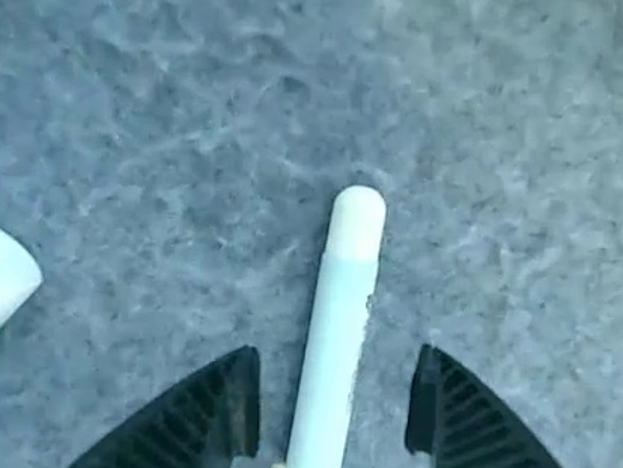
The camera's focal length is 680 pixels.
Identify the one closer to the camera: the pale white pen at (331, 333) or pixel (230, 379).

pixel (230, 379)

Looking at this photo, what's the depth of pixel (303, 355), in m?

0.16 m

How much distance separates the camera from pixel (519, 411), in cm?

16 cm

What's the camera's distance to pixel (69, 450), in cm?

16 cm

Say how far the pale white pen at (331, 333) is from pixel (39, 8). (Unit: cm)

10 cm

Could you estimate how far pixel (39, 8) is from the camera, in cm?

15 cm

